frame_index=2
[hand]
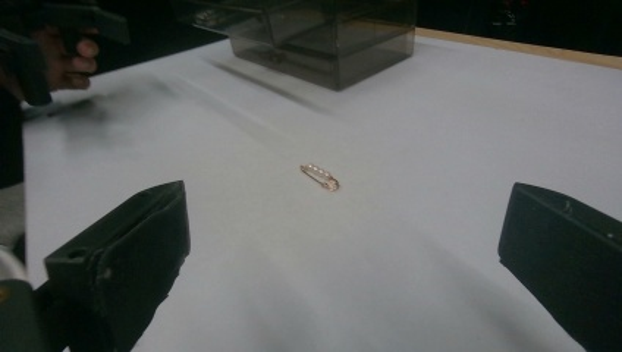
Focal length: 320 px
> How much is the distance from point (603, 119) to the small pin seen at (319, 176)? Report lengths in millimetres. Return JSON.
{"estimate_mm": 237}
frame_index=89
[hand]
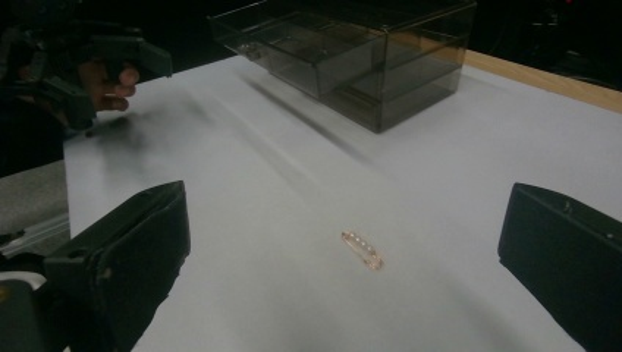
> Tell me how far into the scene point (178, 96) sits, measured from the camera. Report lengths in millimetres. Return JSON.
{"estimate_mm": 448}
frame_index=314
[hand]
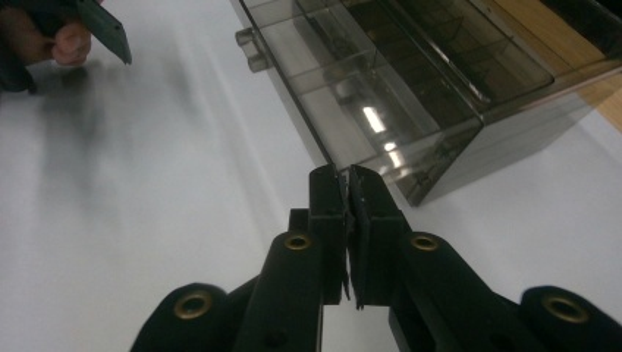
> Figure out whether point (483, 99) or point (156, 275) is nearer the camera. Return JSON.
{"estimate": "point (483, 99)"}
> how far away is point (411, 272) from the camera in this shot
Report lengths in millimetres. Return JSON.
{"estimate_mm": 64}
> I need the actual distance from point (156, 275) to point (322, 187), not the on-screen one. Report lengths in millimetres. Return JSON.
{"estimate_mm": 174}
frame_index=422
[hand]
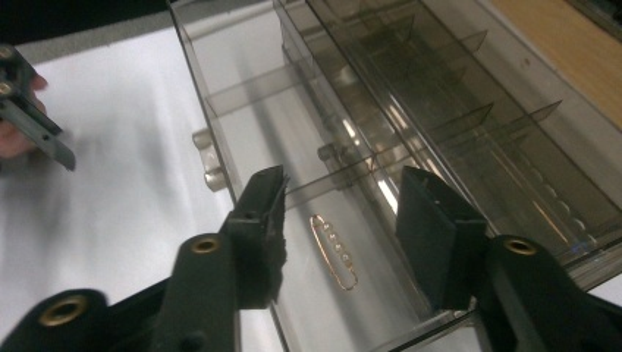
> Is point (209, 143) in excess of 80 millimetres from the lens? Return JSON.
{"estimate": true}
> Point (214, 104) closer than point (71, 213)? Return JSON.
{"estimate": true}
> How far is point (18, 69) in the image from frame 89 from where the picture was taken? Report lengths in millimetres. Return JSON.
{"estimate_mm": 275}
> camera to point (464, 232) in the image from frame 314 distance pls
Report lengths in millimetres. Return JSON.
{"estimate_mm": 235}
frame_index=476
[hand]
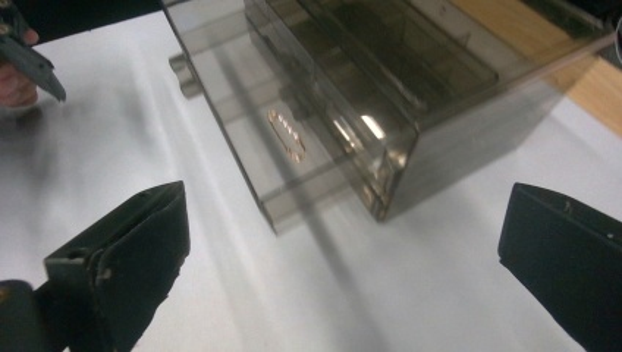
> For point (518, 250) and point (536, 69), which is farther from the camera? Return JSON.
{"estimate": "point (536, 69)"}
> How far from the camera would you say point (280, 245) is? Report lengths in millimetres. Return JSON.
{"estimate_mm": 221}
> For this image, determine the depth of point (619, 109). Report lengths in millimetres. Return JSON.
{"estimate_mm": 276}
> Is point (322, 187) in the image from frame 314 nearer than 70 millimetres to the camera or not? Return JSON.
{"estimate": false}
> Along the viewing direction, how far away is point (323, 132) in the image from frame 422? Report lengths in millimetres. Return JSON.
{"estimate_mm": 252}
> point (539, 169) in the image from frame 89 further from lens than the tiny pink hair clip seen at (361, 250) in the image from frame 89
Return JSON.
{"estimate": true}
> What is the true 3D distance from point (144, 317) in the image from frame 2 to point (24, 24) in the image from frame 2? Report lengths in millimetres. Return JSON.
{"estimate_mm": 392}
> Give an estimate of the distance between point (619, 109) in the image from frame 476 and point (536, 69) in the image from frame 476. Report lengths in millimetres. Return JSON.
{"estimate_mm": 201}
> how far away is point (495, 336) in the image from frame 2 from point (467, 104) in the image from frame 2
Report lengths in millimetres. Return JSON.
{"estimate_mm": 222}
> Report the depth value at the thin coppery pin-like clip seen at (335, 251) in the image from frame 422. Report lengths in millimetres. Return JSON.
{"estimate_mm": 215}
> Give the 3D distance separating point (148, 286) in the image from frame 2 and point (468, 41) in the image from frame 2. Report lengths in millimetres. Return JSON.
{"estimate_mm": 491}
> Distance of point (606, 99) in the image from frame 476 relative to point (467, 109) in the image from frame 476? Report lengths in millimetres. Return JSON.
{"estimate_mm": 241}
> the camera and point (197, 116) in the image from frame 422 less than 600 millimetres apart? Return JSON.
{"estimate": true}
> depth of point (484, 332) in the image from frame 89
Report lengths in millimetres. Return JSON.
{"estimate_mm": 183}
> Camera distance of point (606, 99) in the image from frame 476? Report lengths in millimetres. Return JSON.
{"estimate_mm": 282}
